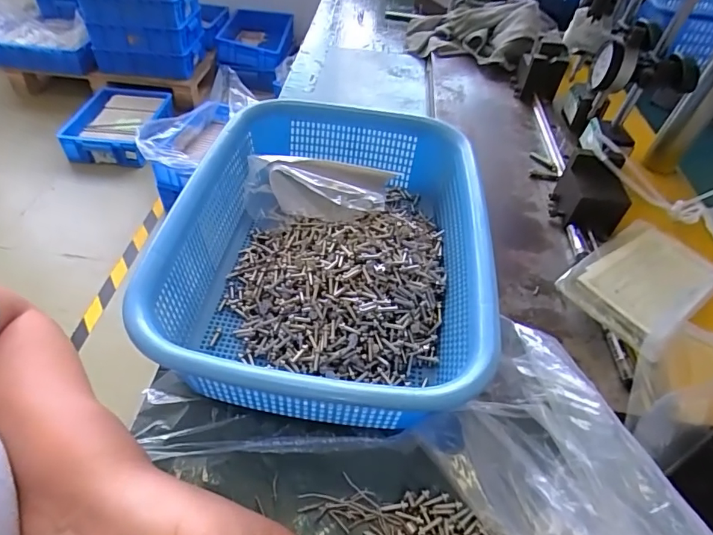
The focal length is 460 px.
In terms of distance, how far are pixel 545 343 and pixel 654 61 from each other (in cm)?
30.9

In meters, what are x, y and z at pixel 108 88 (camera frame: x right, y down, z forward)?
(-1.092, -0.786, 1.962)

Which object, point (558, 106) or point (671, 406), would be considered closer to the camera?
point (671, 406)

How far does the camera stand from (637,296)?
1.102 feet

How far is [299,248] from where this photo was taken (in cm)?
34.8

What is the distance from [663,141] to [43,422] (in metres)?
0.56

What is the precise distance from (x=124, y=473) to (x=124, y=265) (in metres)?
1.32

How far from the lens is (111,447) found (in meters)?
0.22

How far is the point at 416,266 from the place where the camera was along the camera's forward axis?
0.34 m

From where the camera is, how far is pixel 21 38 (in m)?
2.05

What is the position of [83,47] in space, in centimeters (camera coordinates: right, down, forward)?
(-121.7, -97.9, 198.1)

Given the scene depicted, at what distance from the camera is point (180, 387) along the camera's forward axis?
291 mm

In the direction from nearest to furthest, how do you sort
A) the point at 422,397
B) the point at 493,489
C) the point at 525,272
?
the point at 422,397 < the point at 493,489 < the point at 525,272

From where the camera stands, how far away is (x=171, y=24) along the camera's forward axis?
198.2cm

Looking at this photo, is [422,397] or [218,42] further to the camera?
[218,42]

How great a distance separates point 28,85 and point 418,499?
259.5cm

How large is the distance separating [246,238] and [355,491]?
0.718 ft

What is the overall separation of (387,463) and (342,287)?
0.374ft

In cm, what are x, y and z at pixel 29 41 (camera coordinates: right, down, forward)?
(-150.2, -103.6, 202.9)

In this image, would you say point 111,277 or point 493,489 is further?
point 111,277

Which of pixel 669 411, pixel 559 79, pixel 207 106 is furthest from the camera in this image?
pixel 207 106

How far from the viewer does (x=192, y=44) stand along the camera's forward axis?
217.6 centimetres

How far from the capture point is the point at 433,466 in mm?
265
